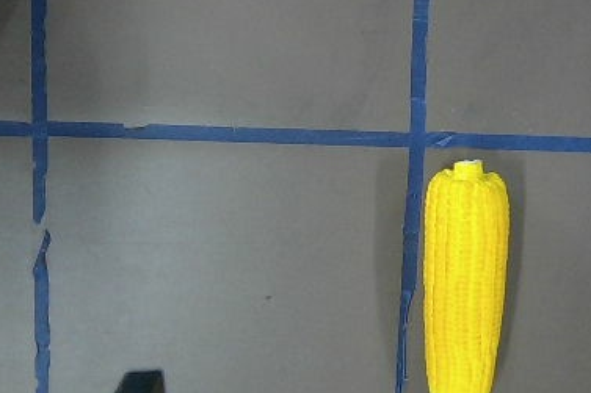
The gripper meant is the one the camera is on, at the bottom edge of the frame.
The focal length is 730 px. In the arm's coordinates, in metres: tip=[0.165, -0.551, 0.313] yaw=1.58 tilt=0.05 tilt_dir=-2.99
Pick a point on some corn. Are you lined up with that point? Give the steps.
Corn: pixel (467, 213)
Spot straight below the gripper: (356, 184)
Offset right in the image ≈ 0.064 m
Offset up in the image ≈ -0.013 m
Image right, in the arm's axes = (cos(yaw), sin(yaw)) = (cos(1.58), sin(1.58)) = (-0.009, 1.000)
Image up, in the arm's axes = (-sin(yaw), cos(yaw)) = (-1.000, -0.009)
Move = offset right × image right + offset up × image up = 0.064 × (-0.009, 1.000) + (-0.013) × (-1.000, -0.009) = (0.012, 0.064) m
New position = tip + move = (0.165, -0.551) + (0.012, 0.064) = (0.177, -0.487) m
Length of the move = √(0.012² + 0.064²) = 0.065 m
Lined up (within 0.02 m)? 0.065 ≥ 0.02, so no
